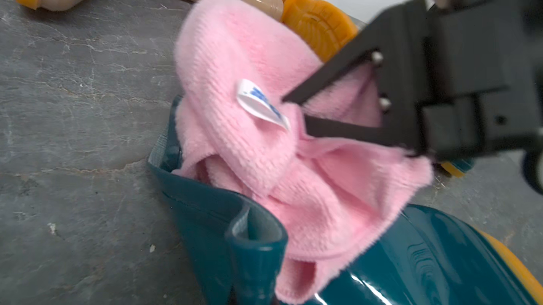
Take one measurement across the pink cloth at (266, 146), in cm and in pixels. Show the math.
Real span ≈ 13.6 cm
Opposite edges: (175, 59), (370, 245)
Span in pixels = √((370 − 175)² + (245 − 59)²) = 269 px
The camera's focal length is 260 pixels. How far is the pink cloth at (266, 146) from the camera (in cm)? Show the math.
Distance from the camera = focal length × real span ÷ span in pixels = 260 × 13.6 ÷ 269 = 13.1 cm
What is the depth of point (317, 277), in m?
0.123
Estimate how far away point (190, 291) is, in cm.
14.1
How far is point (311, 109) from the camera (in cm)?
15.2
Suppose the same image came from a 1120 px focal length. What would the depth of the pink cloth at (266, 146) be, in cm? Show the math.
Distance from the camera = focal length × real span ÷ span in pixels = 1120 × 13.6 ÷ 269 = 56.6 cm
